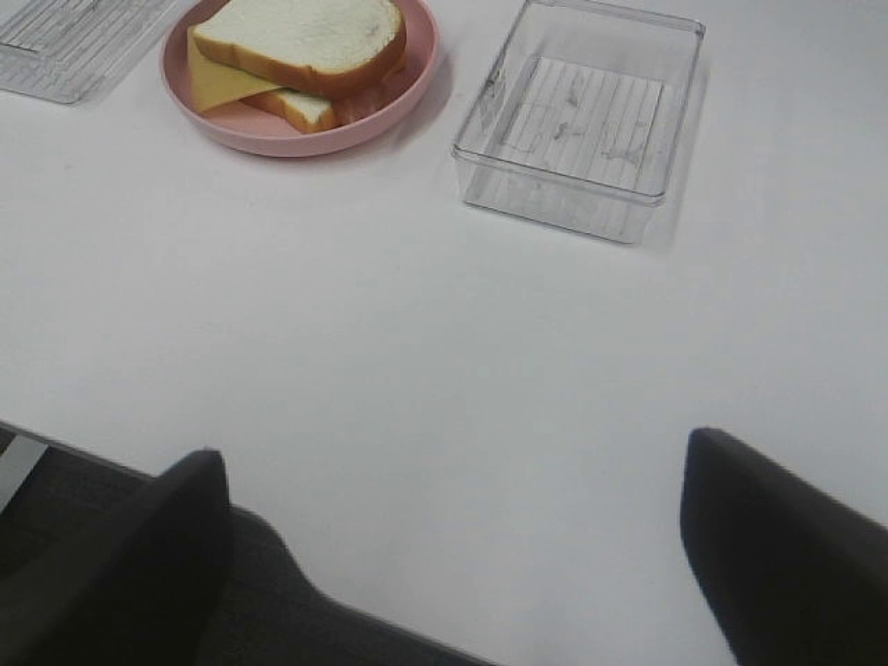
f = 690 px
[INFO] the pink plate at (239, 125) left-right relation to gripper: Left.
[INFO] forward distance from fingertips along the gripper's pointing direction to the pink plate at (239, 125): 0.42 m.
